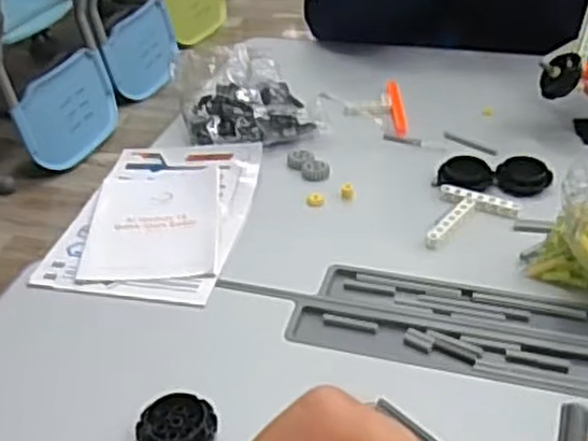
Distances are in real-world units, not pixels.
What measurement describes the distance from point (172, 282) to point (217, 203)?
0.104m

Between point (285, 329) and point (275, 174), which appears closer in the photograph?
point (285, 329)

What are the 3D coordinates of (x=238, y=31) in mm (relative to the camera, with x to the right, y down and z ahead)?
(-169, -569, 2327)

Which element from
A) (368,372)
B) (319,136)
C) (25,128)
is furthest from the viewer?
(25,128)

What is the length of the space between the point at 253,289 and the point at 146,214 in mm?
136

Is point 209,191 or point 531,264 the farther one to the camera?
point 209,191

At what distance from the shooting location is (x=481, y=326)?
56.1 cm

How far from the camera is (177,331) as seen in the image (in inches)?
21.89

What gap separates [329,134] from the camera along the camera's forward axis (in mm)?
768

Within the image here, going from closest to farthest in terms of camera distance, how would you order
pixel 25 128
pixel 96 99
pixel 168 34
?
1. pixel 25 128
2. pixel 96 99
3. pixel 168 34

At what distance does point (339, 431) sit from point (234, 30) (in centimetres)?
230.1

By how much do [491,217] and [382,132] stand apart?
158mm

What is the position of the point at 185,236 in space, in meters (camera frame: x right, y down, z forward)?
(-0.090, 0.013, 0.646)

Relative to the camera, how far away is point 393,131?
77.3 cm

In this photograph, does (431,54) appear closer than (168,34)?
Yes

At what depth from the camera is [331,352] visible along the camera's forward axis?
1.786 feet

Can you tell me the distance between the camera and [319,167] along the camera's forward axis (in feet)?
2.359

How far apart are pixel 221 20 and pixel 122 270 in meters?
1.890

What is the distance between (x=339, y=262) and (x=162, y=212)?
0.162 metres

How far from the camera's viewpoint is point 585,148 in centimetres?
74.6

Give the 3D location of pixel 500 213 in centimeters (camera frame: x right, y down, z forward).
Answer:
(17.1, -0.6, 66.1)

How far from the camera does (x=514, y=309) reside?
0.577 metres

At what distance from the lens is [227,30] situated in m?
2.351
